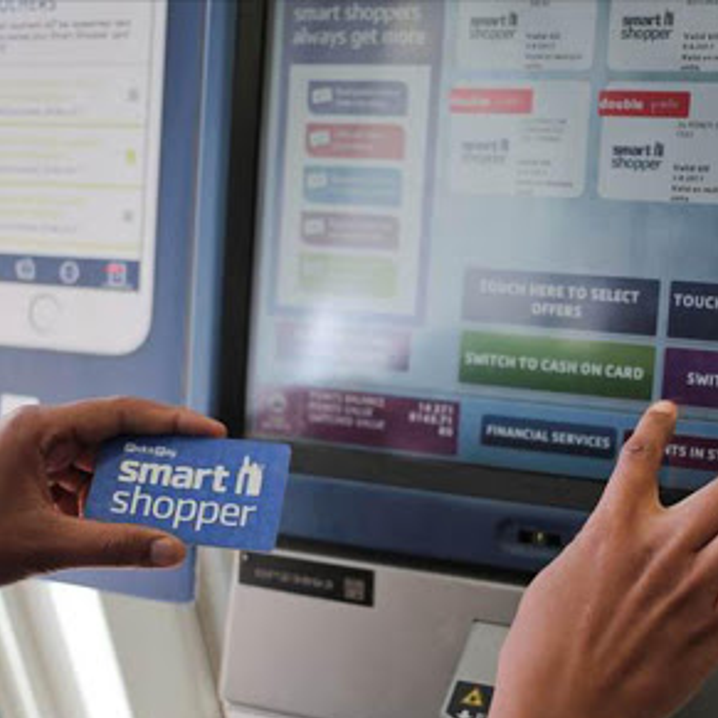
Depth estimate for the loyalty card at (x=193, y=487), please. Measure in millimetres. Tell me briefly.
The loyalty card at (x=193, y=487) appears at a camera distance of 738 mm.
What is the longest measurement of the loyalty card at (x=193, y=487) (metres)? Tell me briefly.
At full length, the loyalty card at (x=193, y=487) measures close to 0.08 m.
